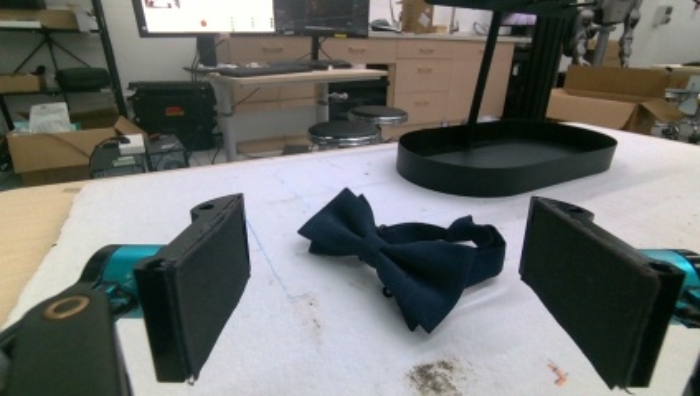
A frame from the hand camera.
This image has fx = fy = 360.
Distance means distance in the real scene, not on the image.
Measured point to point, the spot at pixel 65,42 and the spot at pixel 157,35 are 160 cm apart.
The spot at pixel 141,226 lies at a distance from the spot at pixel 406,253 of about 21 cm.
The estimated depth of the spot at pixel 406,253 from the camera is 20 cm.
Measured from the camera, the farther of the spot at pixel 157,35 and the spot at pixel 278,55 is the spot at pixel 278,55.
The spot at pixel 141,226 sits 28 cm from the camera.
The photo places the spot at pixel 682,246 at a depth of 26 cm.
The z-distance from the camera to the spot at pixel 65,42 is 243 cm.
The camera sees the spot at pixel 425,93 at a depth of 299 cm.
